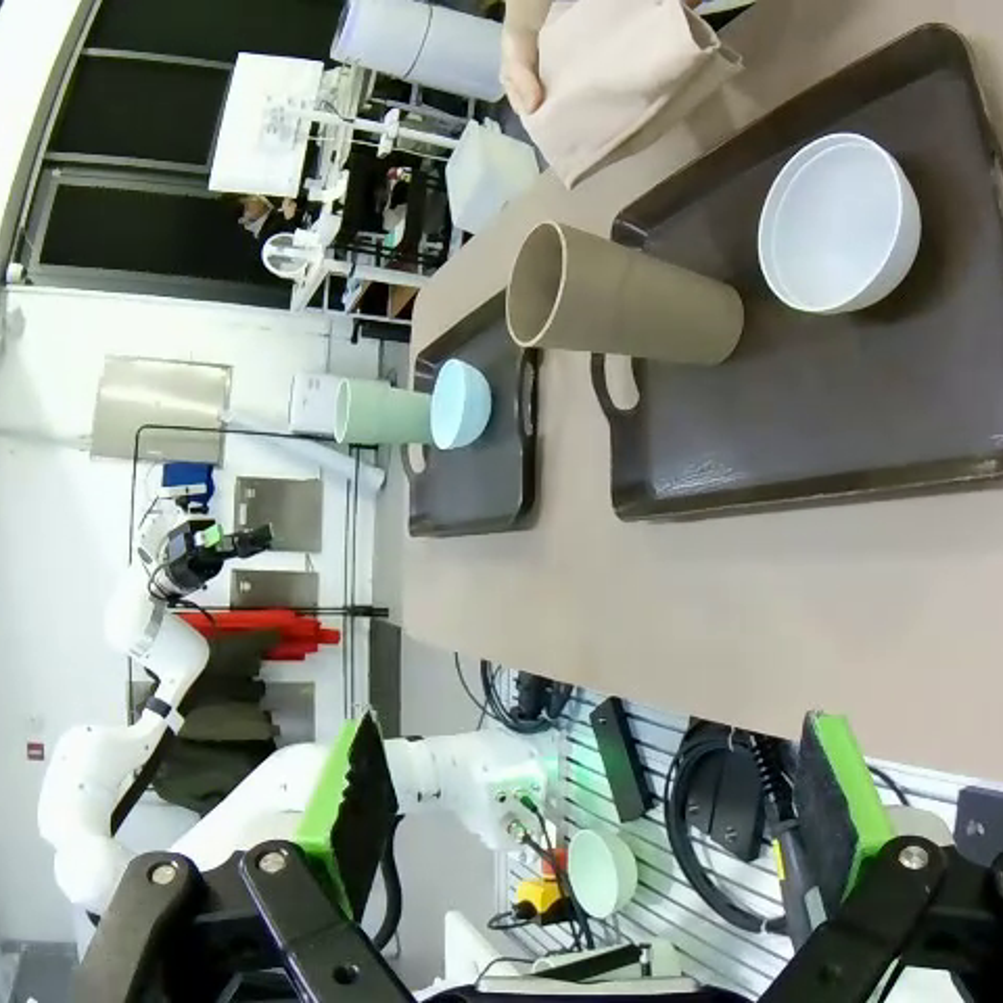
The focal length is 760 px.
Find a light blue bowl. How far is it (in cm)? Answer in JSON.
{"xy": [462, 398], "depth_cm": 88.9}
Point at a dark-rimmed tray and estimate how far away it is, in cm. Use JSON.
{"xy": [903, 395], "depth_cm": 42.6}
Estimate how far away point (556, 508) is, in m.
0.797
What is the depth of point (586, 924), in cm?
91.4
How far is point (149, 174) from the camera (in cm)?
374.8
